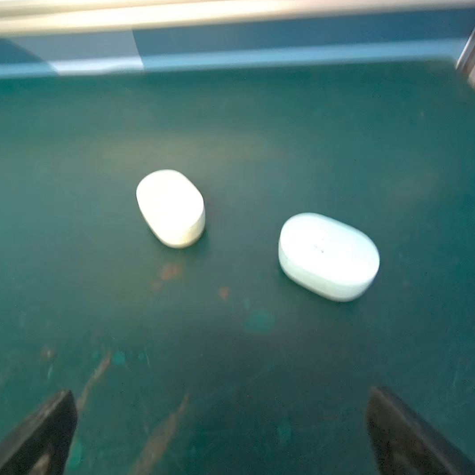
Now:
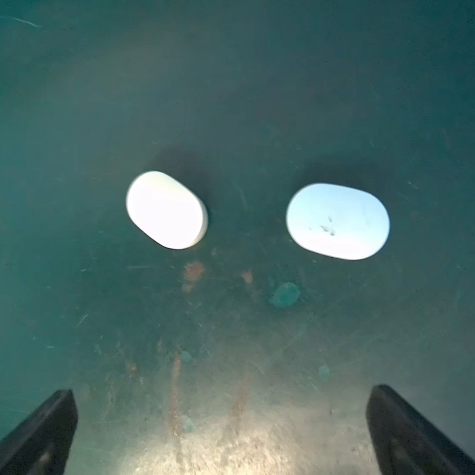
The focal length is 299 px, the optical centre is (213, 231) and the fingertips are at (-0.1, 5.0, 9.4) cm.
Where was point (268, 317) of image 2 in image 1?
[233, 340]
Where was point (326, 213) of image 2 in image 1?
[320, 235]
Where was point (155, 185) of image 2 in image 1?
[169, 179]
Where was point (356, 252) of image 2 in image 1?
[343, 277]
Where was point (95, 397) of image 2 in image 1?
out of view
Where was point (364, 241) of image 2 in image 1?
[351, 270]
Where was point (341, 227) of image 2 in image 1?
[332, 249]
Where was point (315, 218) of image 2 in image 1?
[309, 237]
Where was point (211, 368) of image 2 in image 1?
[142, 383]
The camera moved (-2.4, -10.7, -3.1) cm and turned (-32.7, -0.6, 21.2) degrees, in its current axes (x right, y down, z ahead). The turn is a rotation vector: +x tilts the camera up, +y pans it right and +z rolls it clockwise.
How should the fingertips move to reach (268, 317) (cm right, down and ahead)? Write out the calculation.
Match in image 1: (233, 340)
Lens distortion: small
Corrected for the turn = (233, 340) rotated by (32.7, 0.6, -21.2) degrees = (241, 153)
Shift in y = 153 - 317 = -164 px
Pixels from centre = 153 - 231 = -78 px
Depth = (focal length * move down - pixels from centre * move ahead) / shift = (299 * (-10.7) - (-78) * (-3.1)) / (-164) = (-3199.3 - 241.8) / (-164) = -3441.1 / (-164) = 21.0 cm
Right of the camera: about 3.9 cm
Down from the camera: about 5.6 cm
Offset = (right, down, depth) - fingertips = (3.9, 5.6, 21.0) - (-0.1, 5.0, 9.4) = (4.0, 0.6, 11.6) cm
Between the fingers? no
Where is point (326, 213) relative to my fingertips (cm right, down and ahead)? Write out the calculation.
Match in image 1: (320, 235)
Lens distortion: small
Corrected for the turn = (320, 235) rotated by (32.7, 0.6, -21.2) degrees = (304, -5)
Shift in y = -5 - 213 = -218 px
Pixels from centre = -5 - 231 = -236 px
Depth = (focal length * move down - pixels from centre * move ahead) / shift = (299 * (-10.7) - (-236) * (-3.1)) / (-218) = (-3199.3 - 731.6) / (-218) = -3930.9 / (-218) = 18.0 cm
Right of the camera = (x - centre x) * depth / focal length = (326 - 213) * 18.0 / 299 = 6.8 cm
Down from the camera = (y - centre y) * depth / focal length = (213 - 231) * 18.0 / 299 = -1.1 cm
Offset = (right, down, depth) - fingertips = (6.8, -1.1, 18.0) - (-0.1, 5.0, 9.4) = (6.9, -6.1, 8.6) cm
Between the fingers? no
